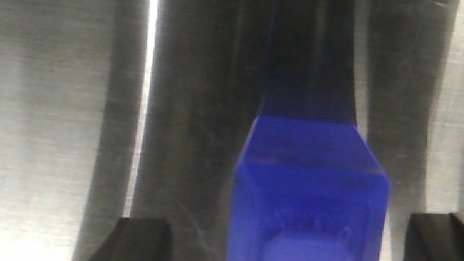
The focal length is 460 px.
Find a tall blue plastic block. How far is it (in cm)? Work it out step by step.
Position in the image: (311, 193)
Endpoints: (232, 208), (383, 224)
Span in the image = sqrt((383 - 232)**2 + (224 - 208)**2) = 152 px
Real span ~ 4.2 cm
Depth = focal length * real span / span in the image = 460 * 4.2 / 152 = 12.7 cm
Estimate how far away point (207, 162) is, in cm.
19.7
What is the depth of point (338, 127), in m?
0.19
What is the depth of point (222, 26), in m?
0.19
